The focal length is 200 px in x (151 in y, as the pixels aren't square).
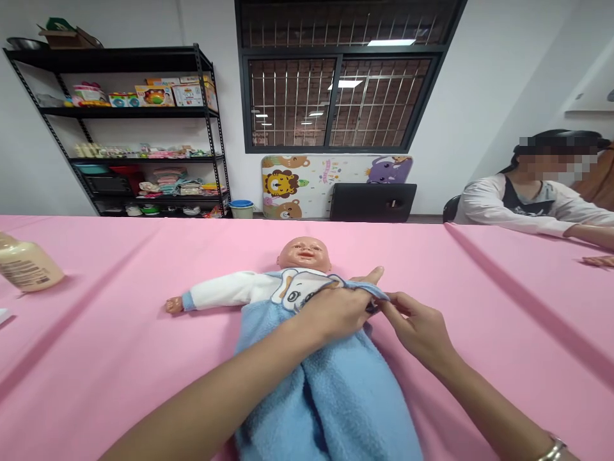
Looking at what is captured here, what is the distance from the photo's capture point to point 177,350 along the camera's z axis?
27.5cm

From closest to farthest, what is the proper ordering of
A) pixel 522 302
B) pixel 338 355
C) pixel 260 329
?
pixel 338 355
pixel 260 329
pixel 522 302

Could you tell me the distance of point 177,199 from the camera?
2085 mm

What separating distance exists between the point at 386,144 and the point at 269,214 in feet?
5.514

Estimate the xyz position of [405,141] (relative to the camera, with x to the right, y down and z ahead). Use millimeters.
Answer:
(999, -1240, 2355)

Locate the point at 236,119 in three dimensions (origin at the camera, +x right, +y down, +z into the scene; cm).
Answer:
(-68.4, -141.6, 187.2)

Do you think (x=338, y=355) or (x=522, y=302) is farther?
(x=522, y=302)

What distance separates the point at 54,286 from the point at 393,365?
681 millimetres

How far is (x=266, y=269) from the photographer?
47.1cm

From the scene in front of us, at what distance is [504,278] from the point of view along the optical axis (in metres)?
0.555

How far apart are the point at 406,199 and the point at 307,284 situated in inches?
105.65

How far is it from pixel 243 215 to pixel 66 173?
1.892 metres

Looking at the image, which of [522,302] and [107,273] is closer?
[107,273]

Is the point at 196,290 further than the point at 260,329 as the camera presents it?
Yes

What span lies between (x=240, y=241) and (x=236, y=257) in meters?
0.090

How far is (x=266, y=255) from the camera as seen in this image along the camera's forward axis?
0.523m

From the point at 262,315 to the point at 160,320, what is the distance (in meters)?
0.202

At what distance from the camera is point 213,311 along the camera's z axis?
354 millimetres

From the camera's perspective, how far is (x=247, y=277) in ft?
1.242

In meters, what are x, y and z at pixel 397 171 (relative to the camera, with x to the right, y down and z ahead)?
(0.969, -0.867, 2.484)

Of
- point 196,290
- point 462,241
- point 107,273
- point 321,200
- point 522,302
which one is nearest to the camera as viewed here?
point 196,290

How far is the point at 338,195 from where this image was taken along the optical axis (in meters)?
2.489

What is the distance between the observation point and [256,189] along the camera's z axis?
7.278ft
